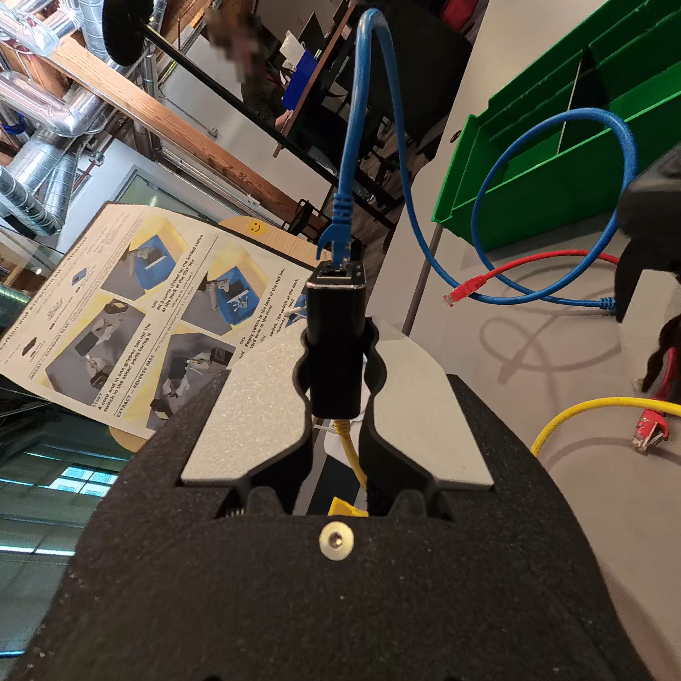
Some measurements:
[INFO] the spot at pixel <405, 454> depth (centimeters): 7
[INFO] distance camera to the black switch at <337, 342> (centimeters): 11
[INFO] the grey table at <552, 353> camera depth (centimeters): 29
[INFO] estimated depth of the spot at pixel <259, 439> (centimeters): 7
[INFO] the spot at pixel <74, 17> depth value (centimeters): 196
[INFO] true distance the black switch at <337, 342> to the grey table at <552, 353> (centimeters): 29
